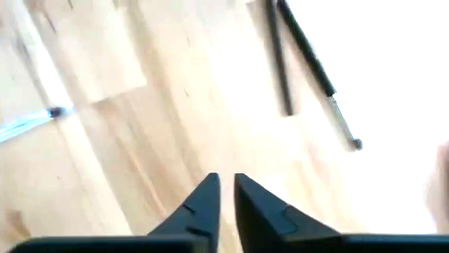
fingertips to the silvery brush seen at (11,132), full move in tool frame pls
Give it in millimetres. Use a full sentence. The gripper-frame move from the fingertips to the silvery brush seen at (11,132) is 112 millimetres left, 14 millimetres up and 25 millimetres forward.
